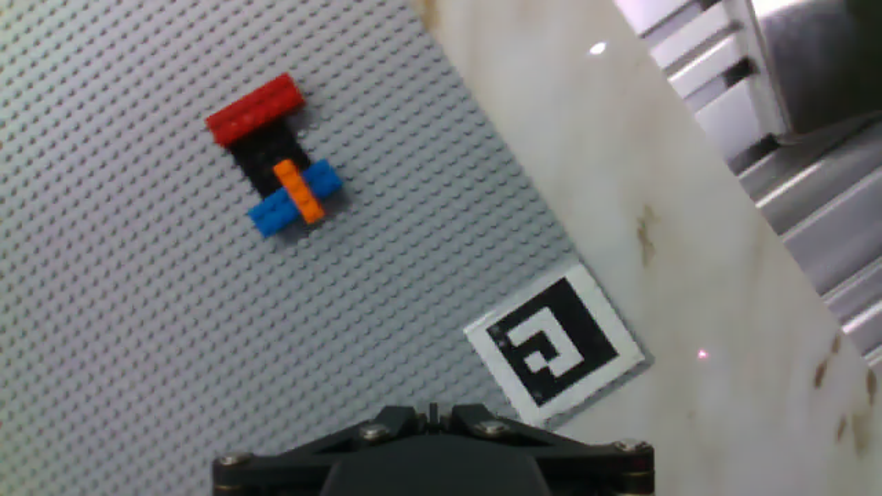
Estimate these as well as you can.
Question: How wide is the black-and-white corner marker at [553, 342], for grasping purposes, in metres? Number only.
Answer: 0.071

